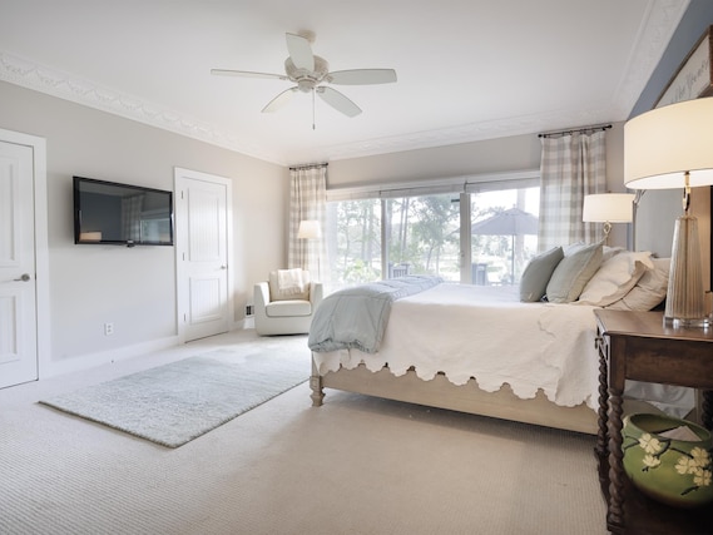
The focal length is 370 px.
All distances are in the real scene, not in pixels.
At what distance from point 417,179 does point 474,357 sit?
11.1 feet

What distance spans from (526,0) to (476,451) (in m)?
2.70

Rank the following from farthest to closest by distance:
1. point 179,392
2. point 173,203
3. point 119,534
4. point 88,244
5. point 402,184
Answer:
1. point 402,184
2. point 173,203
3. point 88,244
4. point 179,392
5. point 119,534

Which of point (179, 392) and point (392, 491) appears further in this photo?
point (179, 392)

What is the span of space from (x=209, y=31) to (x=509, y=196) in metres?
3.62

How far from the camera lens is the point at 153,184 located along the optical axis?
4137mm

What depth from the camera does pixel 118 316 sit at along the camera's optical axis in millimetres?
3827

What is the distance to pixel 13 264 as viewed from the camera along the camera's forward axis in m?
3.09

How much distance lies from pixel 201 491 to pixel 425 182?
14.0 feet

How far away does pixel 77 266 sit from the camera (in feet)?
11.5

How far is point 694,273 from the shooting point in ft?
4.47

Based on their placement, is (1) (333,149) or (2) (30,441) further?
(1) (333,149)

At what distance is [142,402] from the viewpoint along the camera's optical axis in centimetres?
265

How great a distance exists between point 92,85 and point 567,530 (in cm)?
468

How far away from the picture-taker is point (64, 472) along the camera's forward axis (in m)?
1.84

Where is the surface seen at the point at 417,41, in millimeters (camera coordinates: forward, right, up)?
(2777, 458, 1678)

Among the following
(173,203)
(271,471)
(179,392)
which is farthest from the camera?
(173,203)

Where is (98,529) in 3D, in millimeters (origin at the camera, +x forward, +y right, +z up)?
(1452, -996, -1011)

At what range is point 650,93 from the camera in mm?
2971

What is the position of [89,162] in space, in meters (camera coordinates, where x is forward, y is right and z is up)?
(3.59, -2.54, 1.00)

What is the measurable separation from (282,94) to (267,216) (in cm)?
295

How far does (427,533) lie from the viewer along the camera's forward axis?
141cm
